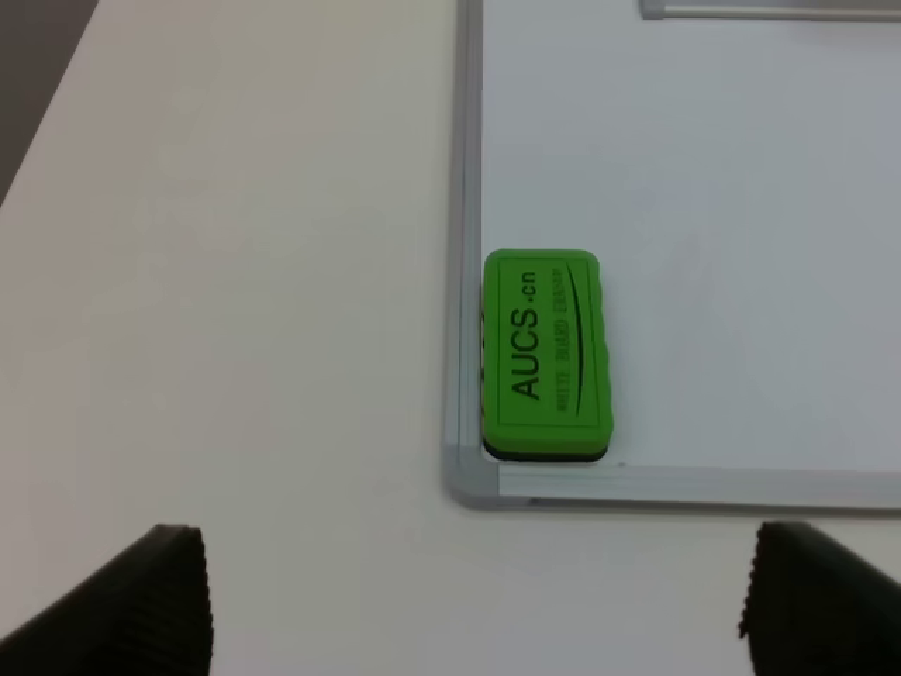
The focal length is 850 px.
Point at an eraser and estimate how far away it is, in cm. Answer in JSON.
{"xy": [546, 354], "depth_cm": 39.7}
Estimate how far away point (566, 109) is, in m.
0.519
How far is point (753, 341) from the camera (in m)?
0.430
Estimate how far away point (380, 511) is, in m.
0.382
